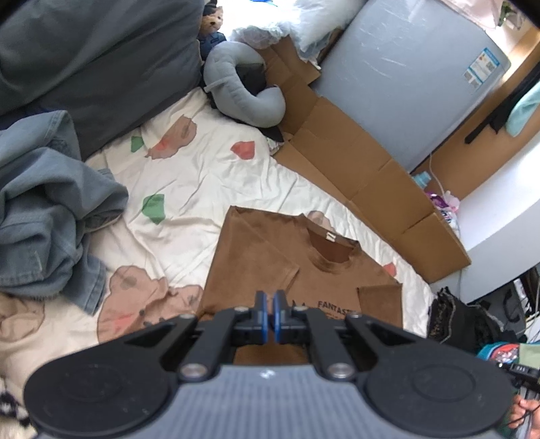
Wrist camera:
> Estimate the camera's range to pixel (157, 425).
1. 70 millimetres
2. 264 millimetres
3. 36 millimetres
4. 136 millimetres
3
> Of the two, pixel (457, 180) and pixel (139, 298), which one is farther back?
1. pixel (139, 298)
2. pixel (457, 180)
2
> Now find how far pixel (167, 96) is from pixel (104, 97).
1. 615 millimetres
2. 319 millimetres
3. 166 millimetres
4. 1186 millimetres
3
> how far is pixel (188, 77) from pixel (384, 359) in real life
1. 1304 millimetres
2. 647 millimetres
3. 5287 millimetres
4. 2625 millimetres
2
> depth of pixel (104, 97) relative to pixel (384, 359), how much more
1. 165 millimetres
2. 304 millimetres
2
